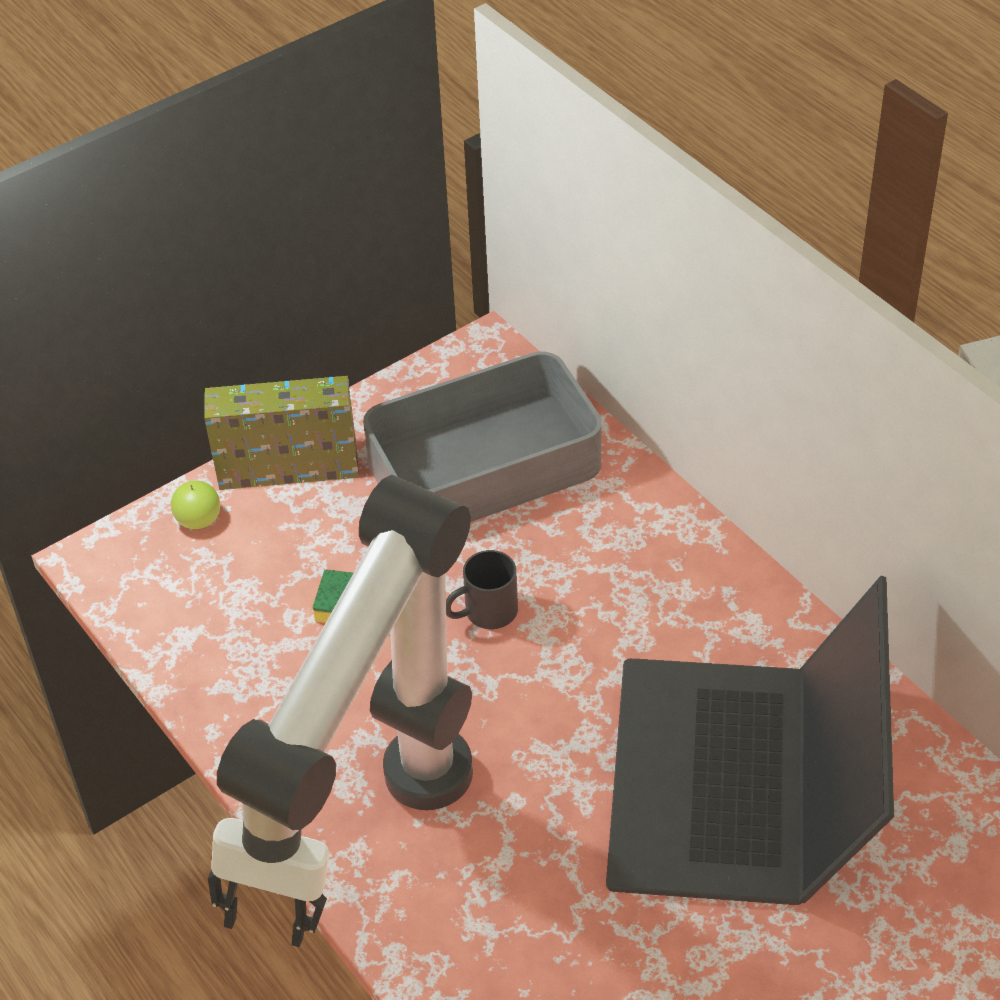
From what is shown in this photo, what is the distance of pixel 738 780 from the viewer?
252.3cm

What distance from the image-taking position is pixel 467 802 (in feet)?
8.30

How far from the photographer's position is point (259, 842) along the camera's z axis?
2.14 m

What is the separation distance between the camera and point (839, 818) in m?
2.37

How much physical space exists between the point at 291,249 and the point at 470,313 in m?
1.49

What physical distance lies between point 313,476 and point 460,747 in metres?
0.55

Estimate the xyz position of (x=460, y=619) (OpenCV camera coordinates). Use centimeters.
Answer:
(-5.4, 16.4, 273.0)

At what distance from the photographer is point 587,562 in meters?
2.79

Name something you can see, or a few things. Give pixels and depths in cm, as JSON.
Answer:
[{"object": "laptop", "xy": [754, 768], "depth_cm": 253.4}, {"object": "box", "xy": [281, 432], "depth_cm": 283.0}]

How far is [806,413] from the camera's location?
99.78 inches

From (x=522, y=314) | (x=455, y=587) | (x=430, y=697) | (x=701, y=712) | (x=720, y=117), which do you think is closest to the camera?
(x=430, y=697)

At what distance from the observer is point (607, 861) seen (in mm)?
2465

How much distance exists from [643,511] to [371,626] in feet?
2.58

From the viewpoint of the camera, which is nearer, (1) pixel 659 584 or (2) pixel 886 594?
(2) pixel 886 594

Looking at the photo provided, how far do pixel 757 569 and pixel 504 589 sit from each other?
14.55 inches

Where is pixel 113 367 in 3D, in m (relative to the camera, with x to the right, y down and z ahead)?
(-0.566, -0.194, 2.914)

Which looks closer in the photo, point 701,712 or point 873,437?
point 873,437

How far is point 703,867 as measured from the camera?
8.007 feet
